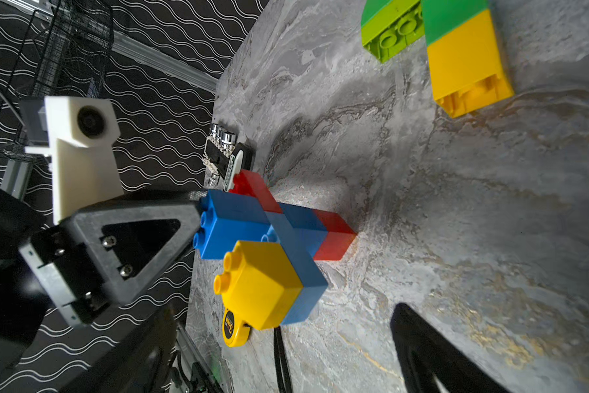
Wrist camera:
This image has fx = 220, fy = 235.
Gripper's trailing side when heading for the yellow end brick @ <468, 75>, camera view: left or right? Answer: Left.
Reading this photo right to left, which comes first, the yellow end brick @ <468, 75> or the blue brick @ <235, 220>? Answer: The yellow end brick.
